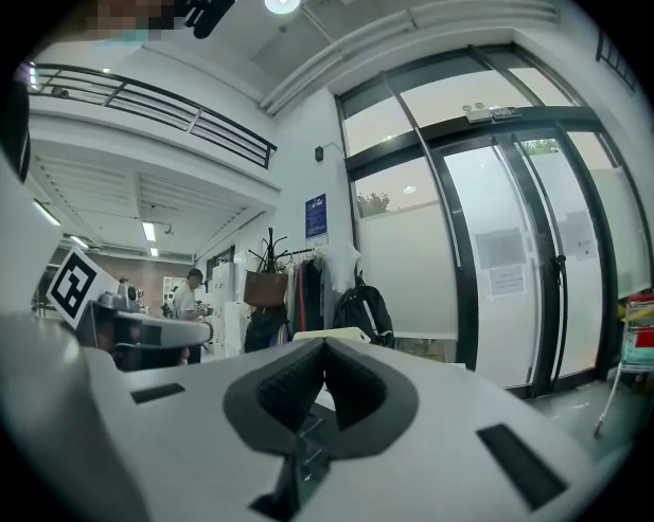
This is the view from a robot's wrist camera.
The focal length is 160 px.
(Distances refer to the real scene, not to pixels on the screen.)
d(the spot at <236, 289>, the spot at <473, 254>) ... 2.62 metres
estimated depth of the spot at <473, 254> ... 1.03 metres
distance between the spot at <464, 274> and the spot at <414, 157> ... 1.27 metres
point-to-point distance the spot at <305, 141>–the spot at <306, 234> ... 1.43 metres
